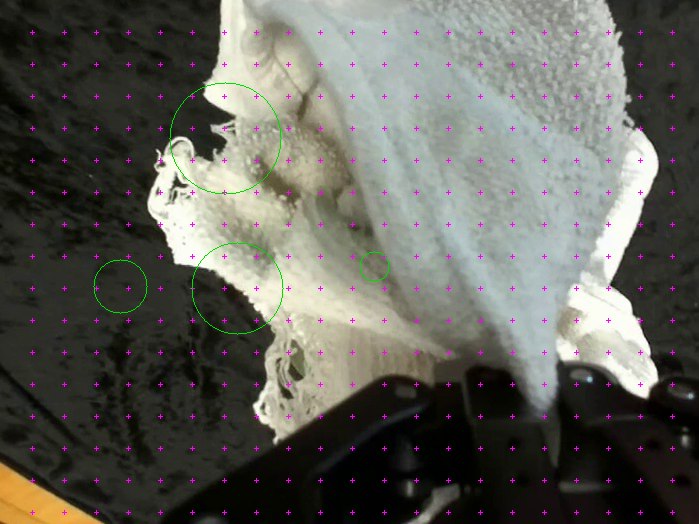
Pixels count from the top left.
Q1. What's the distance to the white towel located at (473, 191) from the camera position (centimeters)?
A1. From the viewpoint of this photo, the white towel located at (473, 191) is 13.3 cm away.

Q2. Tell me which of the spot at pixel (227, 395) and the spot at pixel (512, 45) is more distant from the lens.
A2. Between the spot at pixel (227, 395) and the spot at pixel (512, 45), the object deeper in the scene is the spot at pixel (227, 395).

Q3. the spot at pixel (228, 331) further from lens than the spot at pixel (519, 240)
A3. yes

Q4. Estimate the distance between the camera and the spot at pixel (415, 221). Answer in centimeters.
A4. The camera sees the spot at pixel (415, 221) at a depth of 13.1 cm.

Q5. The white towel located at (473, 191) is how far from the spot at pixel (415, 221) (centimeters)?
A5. Going straight from the spot at pixel (415, 221) to the white towel located at (473, 191) covers 1.5 cm.

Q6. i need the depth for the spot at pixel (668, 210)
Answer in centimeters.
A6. Along the camera's viewing axis, the spot at pixel (668, 210) is 37.7 cm out.

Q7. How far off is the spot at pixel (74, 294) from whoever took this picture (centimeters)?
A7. From the viewpoint of this photo, the spot at pixel (74, 294) is 39.3 cm away.

